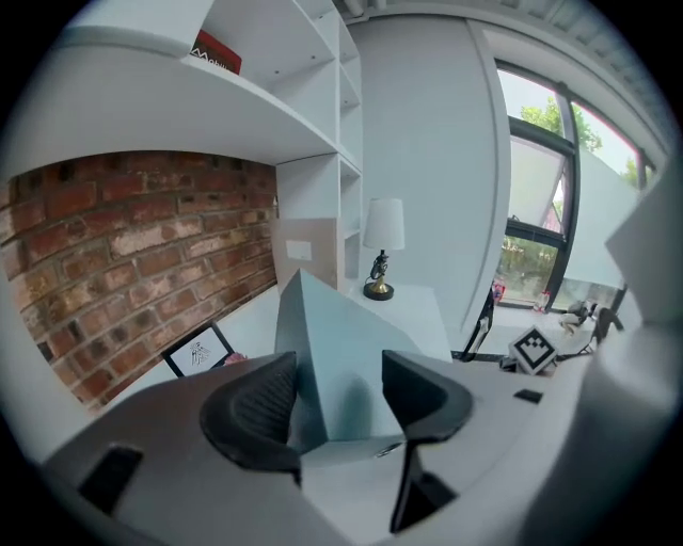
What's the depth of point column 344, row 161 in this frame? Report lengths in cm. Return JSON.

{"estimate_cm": 44.0}

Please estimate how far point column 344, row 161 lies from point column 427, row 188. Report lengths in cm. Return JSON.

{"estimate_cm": 66.2}

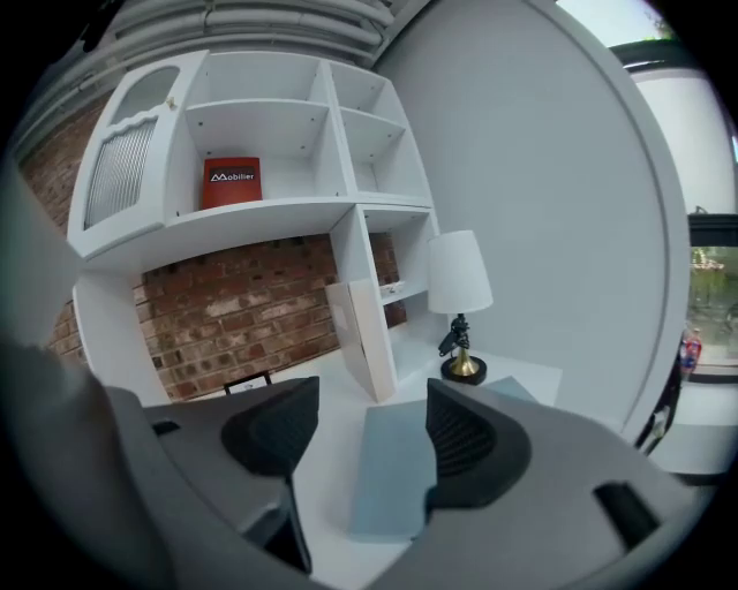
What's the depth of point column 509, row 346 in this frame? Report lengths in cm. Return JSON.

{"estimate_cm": 44.3}

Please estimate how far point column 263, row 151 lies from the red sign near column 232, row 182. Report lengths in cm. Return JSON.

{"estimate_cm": 17.7}

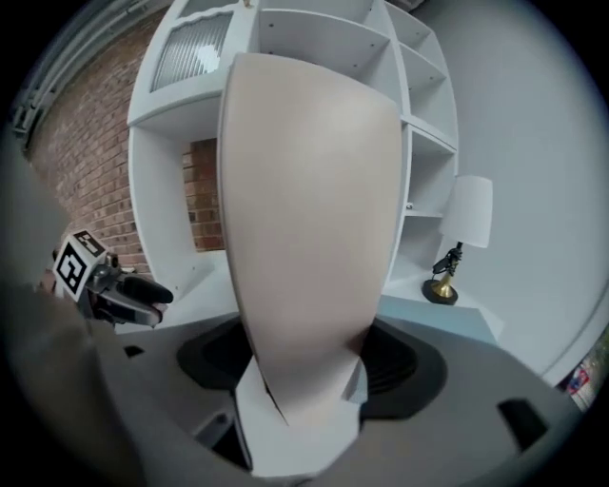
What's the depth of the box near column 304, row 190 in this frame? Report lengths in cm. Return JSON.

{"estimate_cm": 4.0}

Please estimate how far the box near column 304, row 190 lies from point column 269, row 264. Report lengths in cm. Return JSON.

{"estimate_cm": 2.5}

